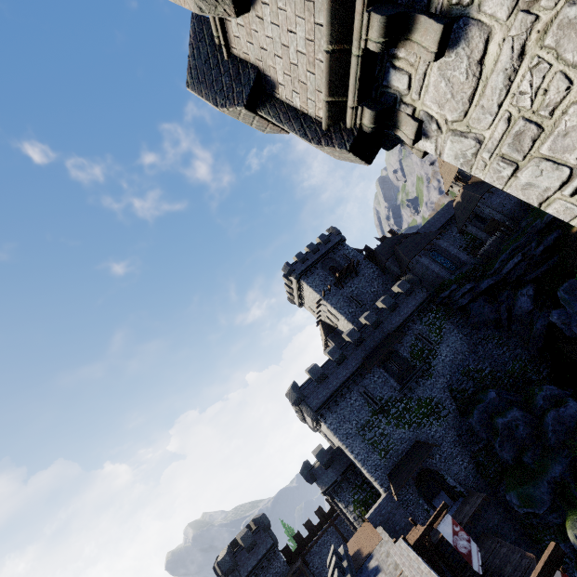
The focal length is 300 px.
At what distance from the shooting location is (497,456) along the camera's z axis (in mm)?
26593

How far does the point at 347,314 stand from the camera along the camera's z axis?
41.8 metres

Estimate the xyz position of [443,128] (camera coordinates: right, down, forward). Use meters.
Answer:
(1.88, -1.93, 3.57)

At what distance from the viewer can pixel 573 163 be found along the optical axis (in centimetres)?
283

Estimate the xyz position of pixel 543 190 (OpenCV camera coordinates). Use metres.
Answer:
(2.79, -1.07, 3.23)

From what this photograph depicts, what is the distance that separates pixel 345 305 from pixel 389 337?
10.2 meters

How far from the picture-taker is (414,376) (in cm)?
3129

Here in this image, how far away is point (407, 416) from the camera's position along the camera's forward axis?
30.0 metres

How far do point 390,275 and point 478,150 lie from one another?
42901mm

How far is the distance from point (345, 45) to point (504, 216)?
44.0m

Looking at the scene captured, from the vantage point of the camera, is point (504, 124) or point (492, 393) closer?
point (504, 124)

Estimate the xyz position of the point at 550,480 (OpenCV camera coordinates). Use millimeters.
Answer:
(19740, 14461, 22271)

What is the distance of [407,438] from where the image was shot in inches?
1144

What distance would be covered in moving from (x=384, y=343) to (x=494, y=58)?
32.6 meters

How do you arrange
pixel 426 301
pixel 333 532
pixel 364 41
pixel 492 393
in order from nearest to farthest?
pixel 364 41, pixel 492 393, pixel 426 301, pixel 333 532

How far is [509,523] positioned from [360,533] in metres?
12.8

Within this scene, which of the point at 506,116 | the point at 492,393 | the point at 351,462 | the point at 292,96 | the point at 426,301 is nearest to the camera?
the point at 506,116

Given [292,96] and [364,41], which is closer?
[364,41]

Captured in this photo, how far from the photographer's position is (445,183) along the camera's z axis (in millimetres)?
48312

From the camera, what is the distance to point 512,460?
82.5 feet

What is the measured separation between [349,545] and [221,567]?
632 inches

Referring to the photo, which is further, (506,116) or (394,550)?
(394,550)

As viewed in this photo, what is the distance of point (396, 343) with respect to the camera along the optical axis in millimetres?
33631
